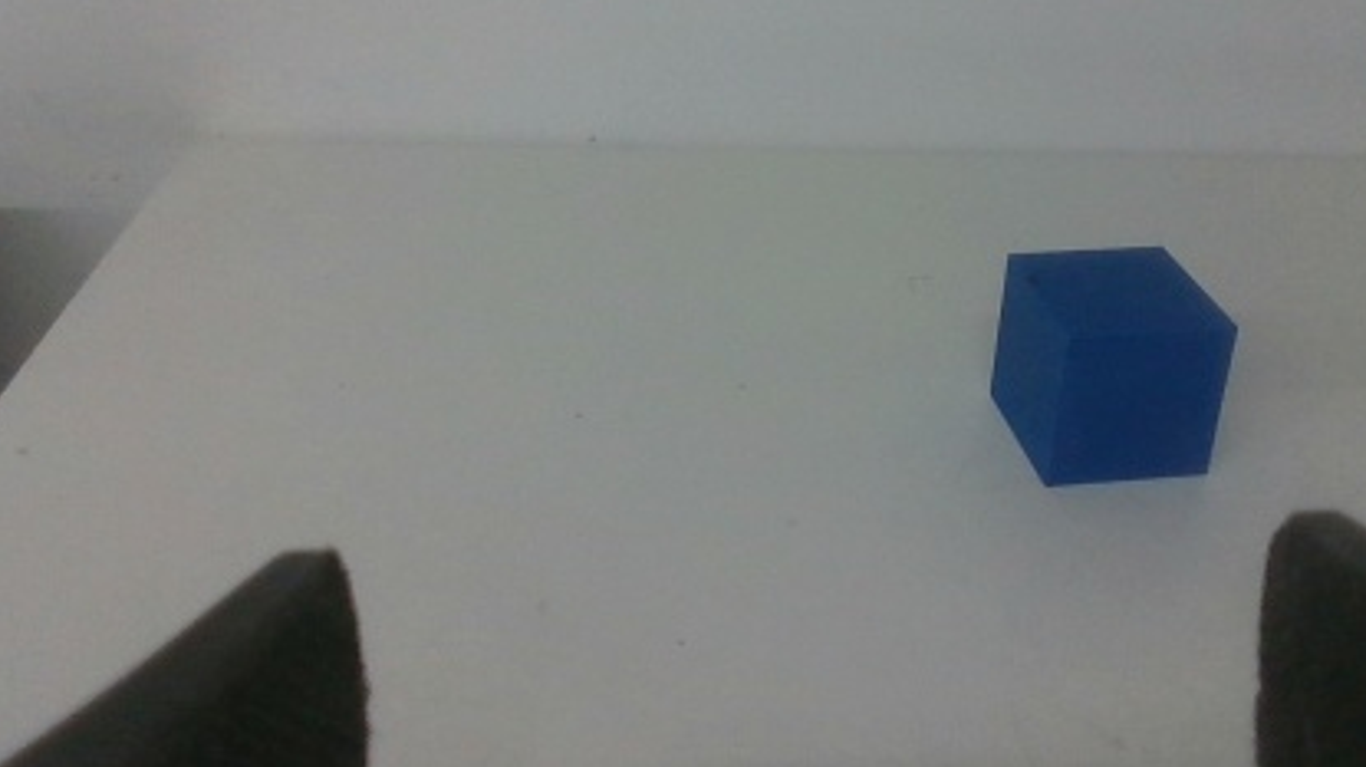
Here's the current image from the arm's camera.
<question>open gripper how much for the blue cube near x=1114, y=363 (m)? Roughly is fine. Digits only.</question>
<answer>0.07</answer>
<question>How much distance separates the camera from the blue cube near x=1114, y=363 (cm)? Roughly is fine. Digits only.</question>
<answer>42</answer>
